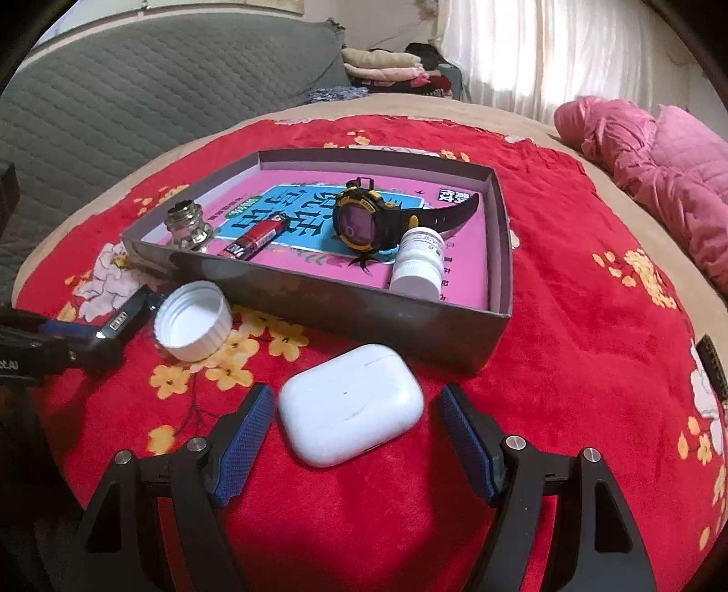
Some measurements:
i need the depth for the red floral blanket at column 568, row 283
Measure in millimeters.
163 millimeters or so.
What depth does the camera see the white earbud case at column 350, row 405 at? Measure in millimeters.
Its depth is about 104 millimeters.
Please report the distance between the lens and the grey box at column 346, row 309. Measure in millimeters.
Approximately 127 millimeters.
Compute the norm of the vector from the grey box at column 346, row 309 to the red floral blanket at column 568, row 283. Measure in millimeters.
Estimated: 164 millimeters.
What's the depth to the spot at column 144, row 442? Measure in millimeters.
Maybe 95 millimeters.
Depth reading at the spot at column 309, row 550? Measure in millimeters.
About 72 millimeters.
